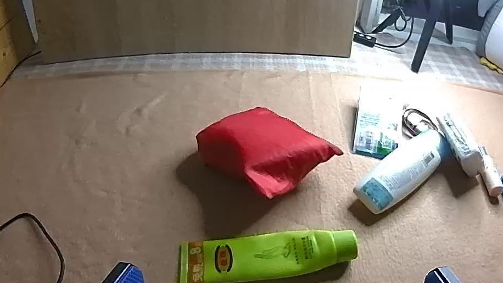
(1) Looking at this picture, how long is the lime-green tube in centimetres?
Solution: 15.9 centimeters
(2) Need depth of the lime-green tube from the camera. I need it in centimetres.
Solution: 28.9 centimeters
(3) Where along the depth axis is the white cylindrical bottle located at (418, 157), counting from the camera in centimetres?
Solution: 35.4 centimeters
